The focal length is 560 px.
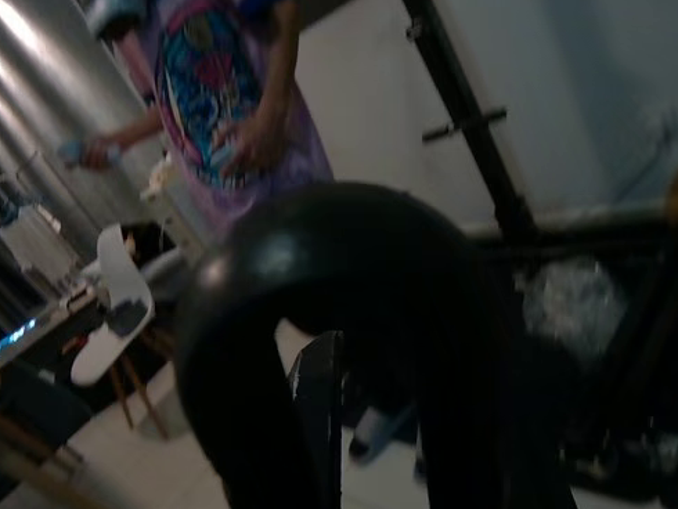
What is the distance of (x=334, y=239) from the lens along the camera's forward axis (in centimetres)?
6.1

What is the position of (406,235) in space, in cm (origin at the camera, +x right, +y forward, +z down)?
(0.7, 6.1, -0.2)

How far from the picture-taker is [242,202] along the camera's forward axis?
1.09m

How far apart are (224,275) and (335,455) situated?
41mm

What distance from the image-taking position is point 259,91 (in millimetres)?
1036

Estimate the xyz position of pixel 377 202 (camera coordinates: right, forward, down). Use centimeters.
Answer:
(0.4, 6.4, -0.6)

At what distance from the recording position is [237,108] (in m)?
1.04

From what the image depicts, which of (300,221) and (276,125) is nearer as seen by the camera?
(300,221)

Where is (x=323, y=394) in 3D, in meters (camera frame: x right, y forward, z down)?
(-0.003, 0.094, 0.023)

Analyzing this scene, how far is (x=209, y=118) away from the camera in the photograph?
1.05 m

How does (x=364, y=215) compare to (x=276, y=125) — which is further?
(x=276, y=125)

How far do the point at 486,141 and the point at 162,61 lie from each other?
37.08 inches

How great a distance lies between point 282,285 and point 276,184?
1046 millimetres

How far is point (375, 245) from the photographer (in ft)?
0.20

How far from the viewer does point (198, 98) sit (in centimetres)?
104.1

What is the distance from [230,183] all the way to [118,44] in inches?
14.52

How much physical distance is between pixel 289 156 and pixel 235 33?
0.24 m

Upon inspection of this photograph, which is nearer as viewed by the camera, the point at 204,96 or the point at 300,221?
the point at 300,221

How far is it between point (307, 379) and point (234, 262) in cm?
4.3

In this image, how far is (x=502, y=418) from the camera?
0.07m

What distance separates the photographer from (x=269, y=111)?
981 millimetres
